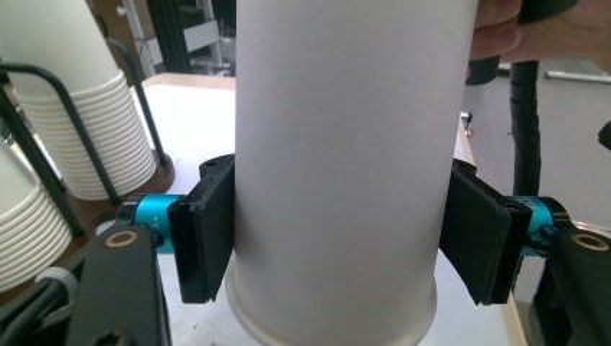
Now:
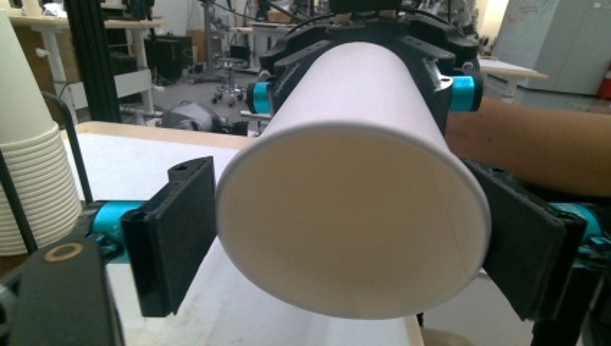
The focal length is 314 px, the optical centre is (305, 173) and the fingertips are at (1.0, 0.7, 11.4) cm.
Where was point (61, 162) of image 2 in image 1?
[129, 110]
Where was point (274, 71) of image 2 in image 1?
out of view
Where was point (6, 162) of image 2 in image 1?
[78, 111]
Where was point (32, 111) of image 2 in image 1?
[97, 59]
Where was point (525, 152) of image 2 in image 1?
out of view
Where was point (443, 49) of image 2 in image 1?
out of view
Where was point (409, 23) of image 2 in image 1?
out of view
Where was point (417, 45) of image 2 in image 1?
out of view
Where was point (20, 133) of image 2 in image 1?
[88, 81]
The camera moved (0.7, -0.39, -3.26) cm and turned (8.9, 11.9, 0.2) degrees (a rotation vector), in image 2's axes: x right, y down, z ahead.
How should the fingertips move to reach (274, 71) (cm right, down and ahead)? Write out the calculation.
Same point in image 1: out of view, so can't triangulate
Depth by eye: about 16.7 cm
Right of the camera = (x - centre x) * depth / focal length = (274 - 305) * 16.7 / 314 = -1.6 cm
Down from the camera = (y - centre y) * depth / focal length = (71 - 173) * 16.7 / 314 = -5.4 cm
From the fingertips = (right, down, depth) - fingertips = (-1.6, -5.4, 16.7) - (1.0, 0.7, 11.4) = (-2.6, -6.1, 5.3) cm
Between the fingers? no
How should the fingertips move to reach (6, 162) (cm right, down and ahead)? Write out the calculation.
Same point in image 1: (78, 111)
Lens distortion: small
Corrected for the turn = (78, 111) rotated by (-8.9, -11.9, -0.2) degrees = (-34, 154)
Disparity in x = -34 - 6 = -40 px
Pixels from centre = -34 - 305 = -339 px
Depth = (focal length * move right - pixels from centre * move ahead) / disparity = (314 * 0.7 - (-339) * (-3.26)) / (-40) = (219.8 - 1105.14) / (-40) = -885.34 / (-40) = 22.1 cm
Right of the camera: about -21.3 cm
Down from the camera: about -0.8 cm
From the fingertips = (right, down, depth) - fingertips = (-21.3, -0.8, 22.1) - (1.0, 0.7, 11.4) = (-22.3, -1.5, 10.7) cm
Between the fingers? no
